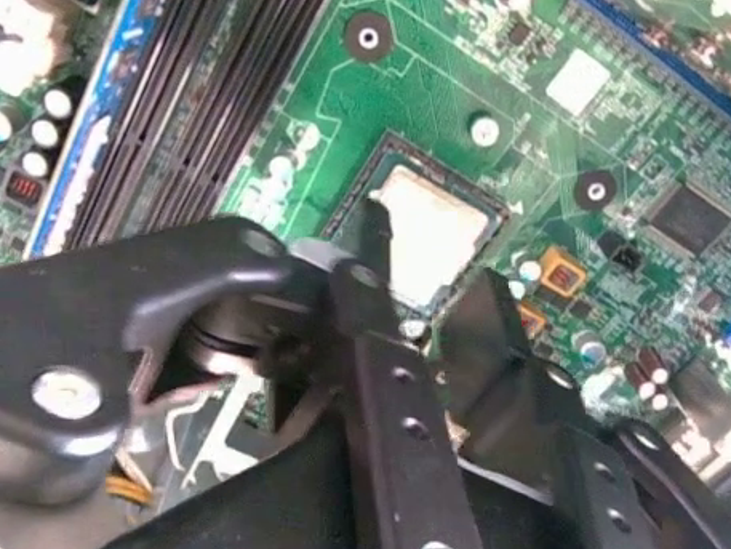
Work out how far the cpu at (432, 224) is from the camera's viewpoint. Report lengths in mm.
176
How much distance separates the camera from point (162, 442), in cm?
21.8
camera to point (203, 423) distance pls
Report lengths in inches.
7.7
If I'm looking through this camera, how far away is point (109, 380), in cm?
7.3
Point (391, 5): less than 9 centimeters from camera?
no
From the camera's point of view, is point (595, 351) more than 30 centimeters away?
no
